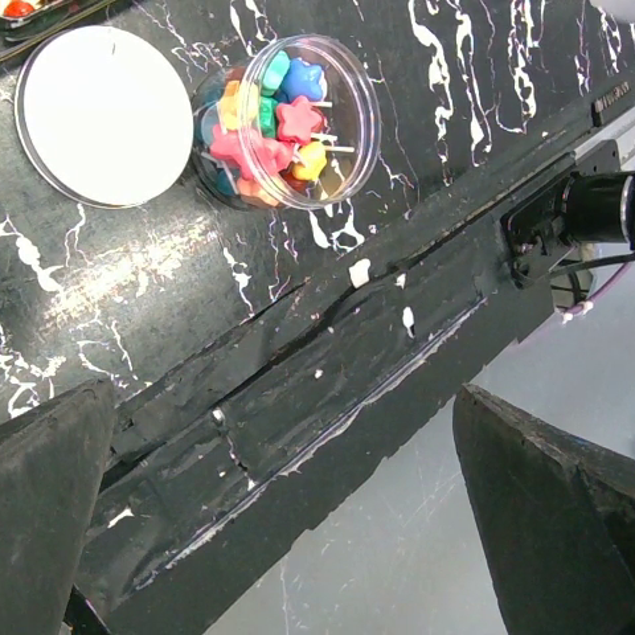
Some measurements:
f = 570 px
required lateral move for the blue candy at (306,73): right
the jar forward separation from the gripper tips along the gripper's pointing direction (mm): 185
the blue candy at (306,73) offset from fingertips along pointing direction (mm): 201
